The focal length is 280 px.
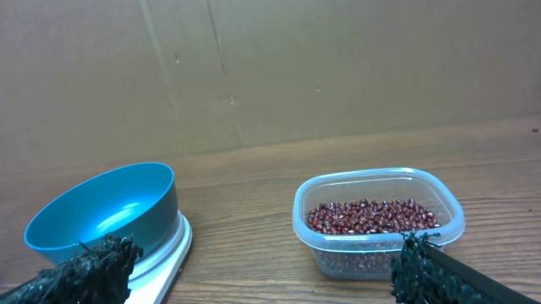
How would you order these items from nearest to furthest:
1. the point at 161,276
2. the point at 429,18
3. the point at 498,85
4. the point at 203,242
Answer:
1. the point at 161,276
2. the point at 203,242
3. the point at 429,18
4. the point at 498,85

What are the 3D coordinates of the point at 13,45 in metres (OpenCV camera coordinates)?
(-0.585, -0.243, 0.626)

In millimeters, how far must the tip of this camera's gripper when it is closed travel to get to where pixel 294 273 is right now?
241

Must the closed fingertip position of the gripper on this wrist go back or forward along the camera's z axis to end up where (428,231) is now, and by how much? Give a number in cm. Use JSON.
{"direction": "forward", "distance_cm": 14.0}

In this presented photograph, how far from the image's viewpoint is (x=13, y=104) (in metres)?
0.694

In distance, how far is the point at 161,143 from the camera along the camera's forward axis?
0.687 m

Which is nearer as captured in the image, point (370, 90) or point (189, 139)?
point (370, 90)

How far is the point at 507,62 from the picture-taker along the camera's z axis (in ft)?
1.698

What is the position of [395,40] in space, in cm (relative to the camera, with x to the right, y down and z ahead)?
(24.6, -21.3, 52.8)

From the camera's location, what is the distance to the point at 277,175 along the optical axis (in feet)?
1.693

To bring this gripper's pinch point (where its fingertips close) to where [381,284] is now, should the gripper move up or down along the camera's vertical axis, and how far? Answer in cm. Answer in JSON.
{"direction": "down", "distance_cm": 10.2}

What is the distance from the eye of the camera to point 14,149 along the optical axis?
2.477 feet

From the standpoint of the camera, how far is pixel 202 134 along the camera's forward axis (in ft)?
2.173

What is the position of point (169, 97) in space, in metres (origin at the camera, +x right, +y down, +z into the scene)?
(-0.229, -0.123, 0.635)

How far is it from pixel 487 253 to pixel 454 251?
30mm

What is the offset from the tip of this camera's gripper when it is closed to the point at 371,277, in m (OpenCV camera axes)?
(0.106, 0.095, 0.183)

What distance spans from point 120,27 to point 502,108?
0.815 meters

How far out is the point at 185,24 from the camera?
22.26 inches

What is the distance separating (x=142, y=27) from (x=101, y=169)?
36.8 cm

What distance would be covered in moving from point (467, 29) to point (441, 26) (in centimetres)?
4.7

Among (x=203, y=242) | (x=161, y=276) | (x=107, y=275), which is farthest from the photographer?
(x=203, y=242)

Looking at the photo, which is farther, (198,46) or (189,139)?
(189,139)

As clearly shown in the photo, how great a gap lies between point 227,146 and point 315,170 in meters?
0.249

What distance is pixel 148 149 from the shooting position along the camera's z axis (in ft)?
2.295

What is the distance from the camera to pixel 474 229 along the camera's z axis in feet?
1.042

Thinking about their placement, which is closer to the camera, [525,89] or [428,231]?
[428,231]

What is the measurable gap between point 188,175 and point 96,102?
0.311 m
